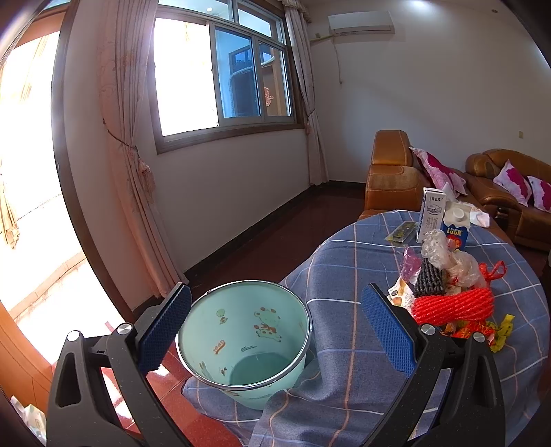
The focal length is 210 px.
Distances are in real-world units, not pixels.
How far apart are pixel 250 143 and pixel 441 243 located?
1.660 metres

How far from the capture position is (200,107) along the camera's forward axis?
124.6 centimetres

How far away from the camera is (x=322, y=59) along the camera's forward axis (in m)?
2.107

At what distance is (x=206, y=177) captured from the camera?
133.8 centimetres

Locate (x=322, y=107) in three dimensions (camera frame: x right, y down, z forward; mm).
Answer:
(606, -1537, 2407)

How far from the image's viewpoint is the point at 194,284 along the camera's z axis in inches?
52.77

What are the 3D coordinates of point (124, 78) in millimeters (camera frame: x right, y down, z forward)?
(-700, -681, 606)

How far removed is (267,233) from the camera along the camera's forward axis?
1.928m

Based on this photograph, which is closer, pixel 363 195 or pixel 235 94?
pixel 235 94

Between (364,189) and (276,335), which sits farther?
(364,189)

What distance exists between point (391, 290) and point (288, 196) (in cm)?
204.2

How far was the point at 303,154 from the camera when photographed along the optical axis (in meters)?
2.454

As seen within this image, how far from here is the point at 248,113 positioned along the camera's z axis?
1.696m

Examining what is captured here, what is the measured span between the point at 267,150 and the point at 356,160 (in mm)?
1309

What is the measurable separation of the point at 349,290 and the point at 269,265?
1186 mm

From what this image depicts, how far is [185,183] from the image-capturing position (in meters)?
1.203

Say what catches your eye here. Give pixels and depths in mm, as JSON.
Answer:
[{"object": "mint-green bin", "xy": [243, 340], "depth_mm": 444}]

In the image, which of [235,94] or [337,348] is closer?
[337,348]
